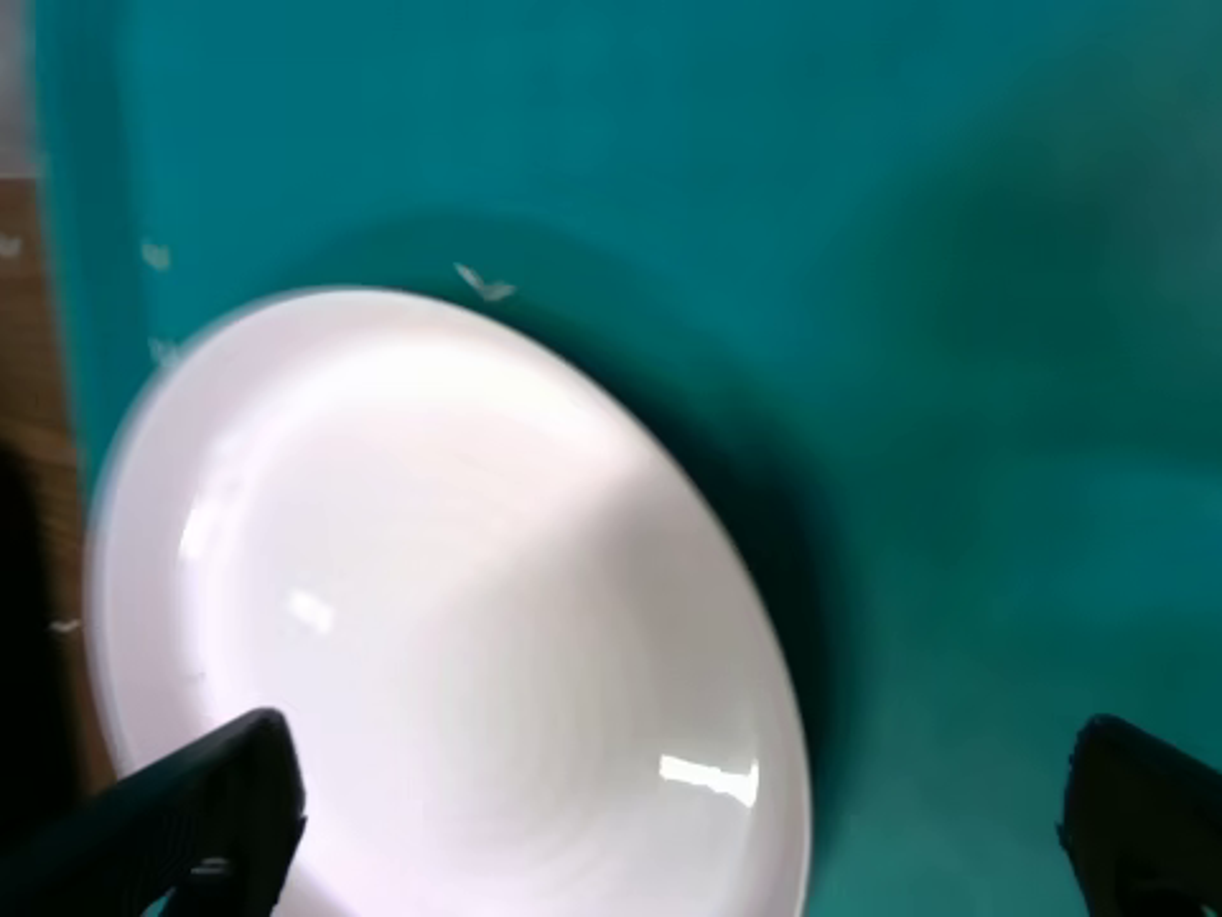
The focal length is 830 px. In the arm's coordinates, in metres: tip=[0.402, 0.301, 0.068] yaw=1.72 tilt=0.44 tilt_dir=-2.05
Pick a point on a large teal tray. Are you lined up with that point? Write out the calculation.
Large teal tray: pixel (1019, 271)
Spot straight below the gripper: (807, 582)
Offset right in the image ≈ 0.034 m
Offset up in the image ≈ 0.058 m
Image right, in the arm's axes = (cos(yaw), sin(yaw)) = (cos(1.72), sin(1.72)) = (-0.149, 0.989)
Image up, in the arm's axes = (-sin(yaw), cos(yaw)) = (-0.989, -0.149)
Move = offset right × image right + offset up × image up = 0.034 × (-0.149, 0.989) + 0.058 × (-0.989, -0.149) = (-0.062, 0.025) m
Goal = tip + move = (0.402, 0.301) + (-0.062, 0.025) = (0.340, 0.326) m
Length of the move = √((-0.062)² + 0.025²) = 0.067 m
Lined up (within 0.02 m)? 0.067 ≥ 0.02, so no
